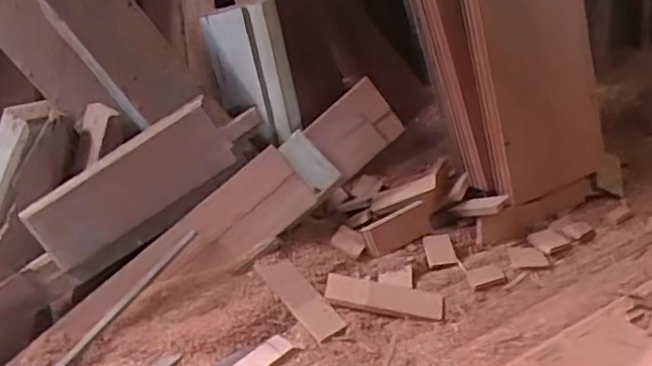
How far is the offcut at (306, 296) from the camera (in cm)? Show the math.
Edge pixels: (263, 262), (332, 336)
Actual span ≈ 14.0 cm
Span in the image = √((332 - 263)² + (336 - 262)²) = 101 px
Focal length ≈ 630 px
Distance from the camera = focal length · actual span / span in the image = 630 · 14.0 / 101 = 87.3 cm
